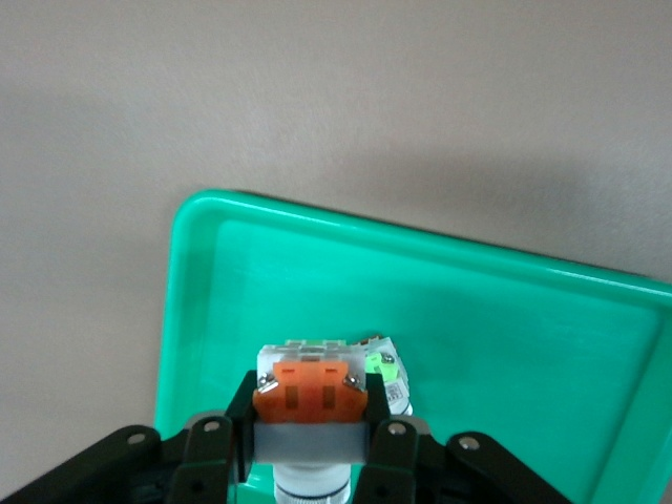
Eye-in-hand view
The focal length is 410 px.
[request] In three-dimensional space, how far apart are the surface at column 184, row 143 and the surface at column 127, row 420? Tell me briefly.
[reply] I'd say 220 millimeters.
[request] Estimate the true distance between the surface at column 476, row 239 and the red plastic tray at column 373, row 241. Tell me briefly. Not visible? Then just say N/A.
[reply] N/A
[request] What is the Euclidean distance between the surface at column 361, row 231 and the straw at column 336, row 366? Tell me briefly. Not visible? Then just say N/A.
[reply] N/A
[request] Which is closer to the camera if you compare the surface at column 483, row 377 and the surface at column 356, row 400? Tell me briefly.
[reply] That's the surface at column 356, row 400.
